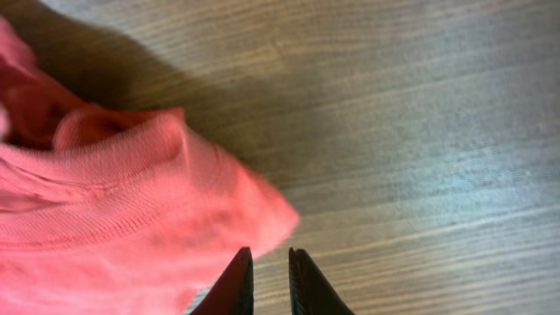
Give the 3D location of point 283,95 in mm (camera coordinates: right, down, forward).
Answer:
(4, -33, 153)

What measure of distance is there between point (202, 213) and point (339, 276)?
0.342 ft

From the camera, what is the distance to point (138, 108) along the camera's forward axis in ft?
0.51

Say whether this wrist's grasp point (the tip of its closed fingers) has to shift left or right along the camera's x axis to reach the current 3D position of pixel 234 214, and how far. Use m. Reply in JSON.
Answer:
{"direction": "left", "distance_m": 0.024}

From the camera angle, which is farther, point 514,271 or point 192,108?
point 514,271

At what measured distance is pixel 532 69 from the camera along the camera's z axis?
149 mm

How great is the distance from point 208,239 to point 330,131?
94 mm

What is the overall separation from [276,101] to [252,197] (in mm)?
55

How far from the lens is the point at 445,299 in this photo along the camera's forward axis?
20.1 cm

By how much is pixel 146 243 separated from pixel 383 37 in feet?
0.55

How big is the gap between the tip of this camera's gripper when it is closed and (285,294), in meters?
0.12

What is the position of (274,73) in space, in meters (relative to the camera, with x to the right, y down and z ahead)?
(-0.001, -0.044, 0.149)

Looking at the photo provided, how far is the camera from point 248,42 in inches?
5.65

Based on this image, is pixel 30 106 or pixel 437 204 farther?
pixel 437 204

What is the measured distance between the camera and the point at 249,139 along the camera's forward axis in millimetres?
161

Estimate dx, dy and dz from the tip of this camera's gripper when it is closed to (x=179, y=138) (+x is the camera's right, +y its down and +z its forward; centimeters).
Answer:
(-4.7, -4.4, 4.3)

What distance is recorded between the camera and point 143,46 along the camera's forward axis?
0.472ft

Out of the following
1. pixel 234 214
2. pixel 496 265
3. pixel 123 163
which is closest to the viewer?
pixel 123 163

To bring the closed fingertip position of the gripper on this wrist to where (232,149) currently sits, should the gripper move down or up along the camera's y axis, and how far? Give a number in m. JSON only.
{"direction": "up", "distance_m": 0.039}

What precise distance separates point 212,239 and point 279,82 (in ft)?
0.32

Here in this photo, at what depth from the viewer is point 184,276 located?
0.581 ft

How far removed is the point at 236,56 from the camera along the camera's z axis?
146 mm

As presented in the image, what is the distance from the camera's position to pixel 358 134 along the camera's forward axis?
0.16 metres

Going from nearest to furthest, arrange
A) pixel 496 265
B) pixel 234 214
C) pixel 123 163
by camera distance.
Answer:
pixel 123 163 < pixel 234 214 < pixel 496 265

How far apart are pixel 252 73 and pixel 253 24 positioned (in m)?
0.02

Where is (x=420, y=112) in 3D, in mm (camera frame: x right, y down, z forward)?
(79, -25, 156)
